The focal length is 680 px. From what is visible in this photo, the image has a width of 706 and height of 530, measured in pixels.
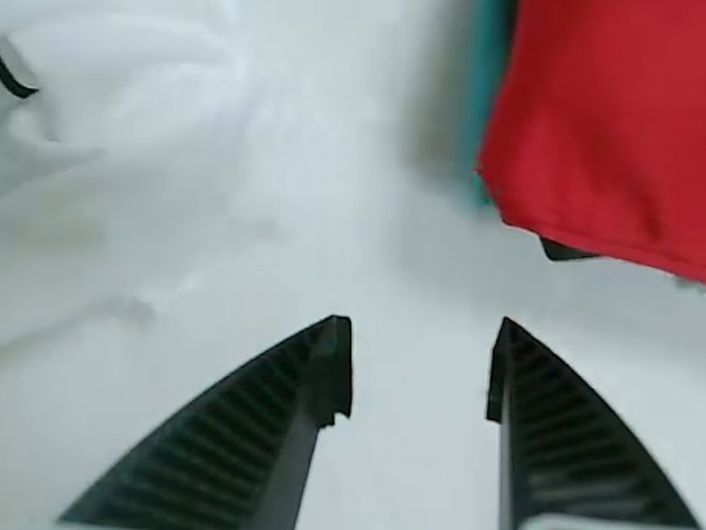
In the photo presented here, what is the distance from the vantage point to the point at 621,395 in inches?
9.56

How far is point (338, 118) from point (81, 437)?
141 millimetres

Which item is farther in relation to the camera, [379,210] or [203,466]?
[379,210]

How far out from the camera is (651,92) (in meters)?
0.185

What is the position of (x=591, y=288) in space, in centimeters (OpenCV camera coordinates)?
(8.6, 0.9, 24.3)

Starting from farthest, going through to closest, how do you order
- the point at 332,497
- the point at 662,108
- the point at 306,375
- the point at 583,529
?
the point at 332,497 → the point at 662,108 → the point at 306,375 → the point at 583,529

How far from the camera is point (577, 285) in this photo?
0.799 ft

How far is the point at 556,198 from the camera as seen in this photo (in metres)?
0.193

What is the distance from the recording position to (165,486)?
0.090 meters

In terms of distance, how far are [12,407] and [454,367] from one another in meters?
0.152

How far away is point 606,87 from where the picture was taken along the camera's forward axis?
18.5 centimetres

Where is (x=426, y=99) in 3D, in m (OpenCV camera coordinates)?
(0.027, -0.060, 0.245)

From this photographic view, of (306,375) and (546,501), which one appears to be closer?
(546,501)

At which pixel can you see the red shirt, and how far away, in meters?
[679, 90], 0.185 meters

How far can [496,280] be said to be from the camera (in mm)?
243

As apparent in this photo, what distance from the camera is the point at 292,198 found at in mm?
244

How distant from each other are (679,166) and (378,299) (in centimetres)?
10.7

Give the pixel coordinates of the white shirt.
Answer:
[72,168]

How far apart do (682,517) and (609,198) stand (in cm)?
12.5
